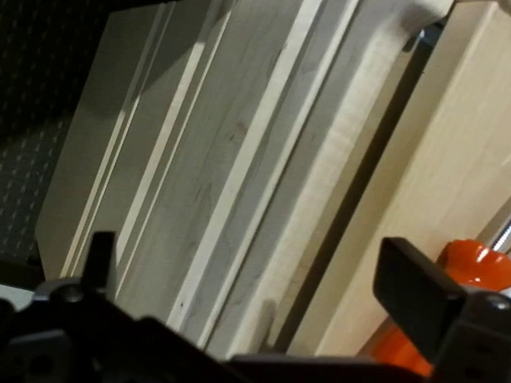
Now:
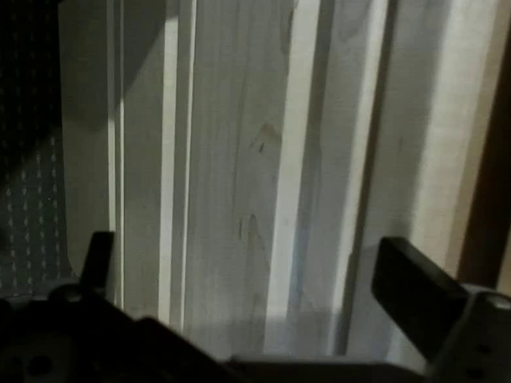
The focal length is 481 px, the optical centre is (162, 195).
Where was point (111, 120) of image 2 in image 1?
[123, 110]
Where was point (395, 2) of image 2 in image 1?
[336, 56]
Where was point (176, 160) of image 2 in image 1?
[166, 146]
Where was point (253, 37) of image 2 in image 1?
[252, 63]
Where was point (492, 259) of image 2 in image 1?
[344, 226]
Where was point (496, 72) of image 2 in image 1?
[378, 113]
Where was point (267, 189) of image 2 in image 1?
[226, 166]
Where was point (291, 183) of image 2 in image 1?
[243, 162]
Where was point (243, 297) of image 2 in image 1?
[182, 246]
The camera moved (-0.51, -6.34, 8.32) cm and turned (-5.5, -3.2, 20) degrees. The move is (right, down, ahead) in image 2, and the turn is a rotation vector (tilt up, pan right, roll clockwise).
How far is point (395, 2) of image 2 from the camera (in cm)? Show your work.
In image 1: (336, 56)
Lens distortion: small
Corrected for the turn = (336, 56) rotated by (5.5, 3.2, -20) degrees = (304, -58)
Disparity in x = 304 - 395 = -91 px
Pixels from centre = 304 - 162 = 142 px
Depth = (focal length * move right - pixels from centre * move ahead) / disparity = (481 * (-0.51) - 142 * 8.32) / (-91) = (-245.31 - 1181.44) / (-91) = -1426.75 / (-91) = 15.7 cm
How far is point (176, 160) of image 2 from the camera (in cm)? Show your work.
In image 1: (166, 146)
Lens distortion: small
Corrected for the turn = (166, 146) rotated by (5.5, 3.2, -20) degrees = (167, 97)
Disparity in y = 97 - 160 = -63 px
Pixels from centre = 97 - 195 = -98 px
Depth = (focal length * move down - pixels from centre * move ahead) / disparity = (481 * (-6.34) - (-98) * 8.32) / (-63) = (-3049.54 - (-815.36)) / (-63) = -2234.18 / (-63) = 35.5 cm
